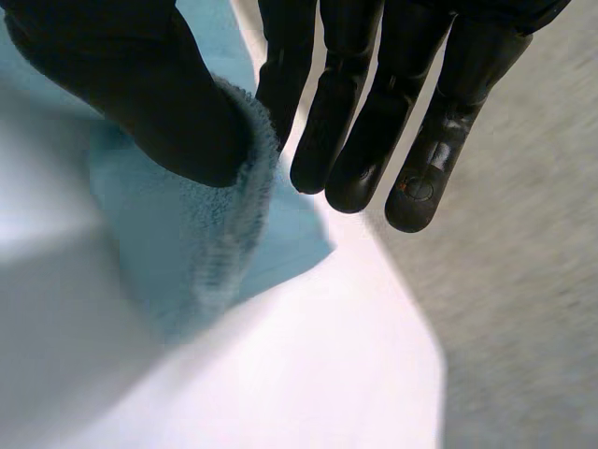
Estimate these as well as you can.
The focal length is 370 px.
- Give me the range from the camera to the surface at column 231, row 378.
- 22.8 centimetres.
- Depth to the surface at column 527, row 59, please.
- 51.3 centimetres.
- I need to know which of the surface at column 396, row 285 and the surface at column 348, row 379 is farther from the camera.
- The surface at column 396, row 285.
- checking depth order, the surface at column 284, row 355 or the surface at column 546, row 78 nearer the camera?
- The surface at column 284, row 355.
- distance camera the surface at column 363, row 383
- 35.6 centimetres.
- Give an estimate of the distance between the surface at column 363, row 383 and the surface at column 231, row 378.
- 17.6 centimetres.
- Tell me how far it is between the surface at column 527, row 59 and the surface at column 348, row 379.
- 49.6 centimetres.
